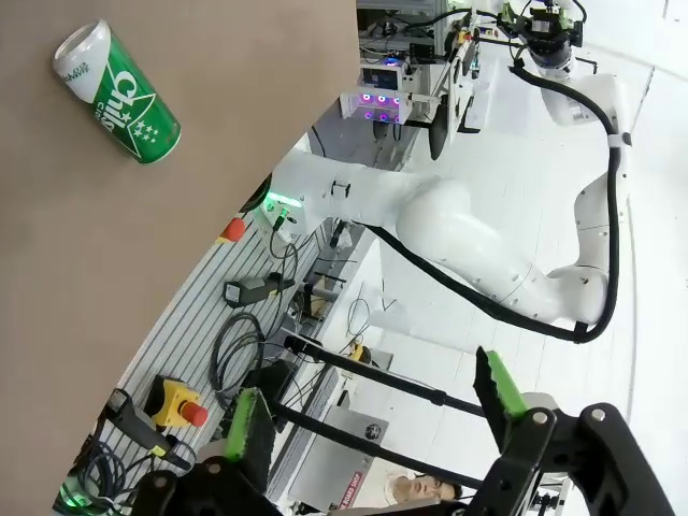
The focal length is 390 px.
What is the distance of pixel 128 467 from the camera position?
545 millimetres

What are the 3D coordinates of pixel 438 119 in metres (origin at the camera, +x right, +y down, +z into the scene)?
(0.673, -1.048, 2.648)

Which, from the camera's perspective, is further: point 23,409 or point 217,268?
point 217,268

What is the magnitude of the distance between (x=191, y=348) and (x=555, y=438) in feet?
2.321

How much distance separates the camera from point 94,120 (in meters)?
0.265

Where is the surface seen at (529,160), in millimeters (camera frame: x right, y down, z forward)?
(2014, -1132, 3842)

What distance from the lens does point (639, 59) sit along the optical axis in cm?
258.9

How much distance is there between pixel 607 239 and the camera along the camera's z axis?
599mm

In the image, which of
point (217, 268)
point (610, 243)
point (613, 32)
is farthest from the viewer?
point (613, 32)

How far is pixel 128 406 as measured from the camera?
511mm

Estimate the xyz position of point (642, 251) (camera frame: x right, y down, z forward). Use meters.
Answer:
(2.793, -0.124, 2.915)

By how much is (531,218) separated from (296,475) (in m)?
3.274

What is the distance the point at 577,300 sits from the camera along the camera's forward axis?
596 millimetres

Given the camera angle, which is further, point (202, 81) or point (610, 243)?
point (610, 243)

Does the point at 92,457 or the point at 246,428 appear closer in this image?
the point at 246,428

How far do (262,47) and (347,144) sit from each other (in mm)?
2645

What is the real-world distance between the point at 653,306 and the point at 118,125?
3.760 metres

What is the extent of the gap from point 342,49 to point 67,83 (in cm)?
52.2

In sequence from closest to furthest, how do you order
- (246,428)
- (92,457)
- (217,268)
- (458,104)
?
(246,428) < (92,457) < (217,268) < (458,104)

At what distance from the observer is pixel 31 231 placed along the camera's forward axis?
23.8cm

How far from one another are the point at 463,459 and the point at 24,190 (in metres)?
2.788

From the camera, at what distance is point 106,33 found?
0.664 feet

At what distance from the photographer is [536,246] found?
328.4cm
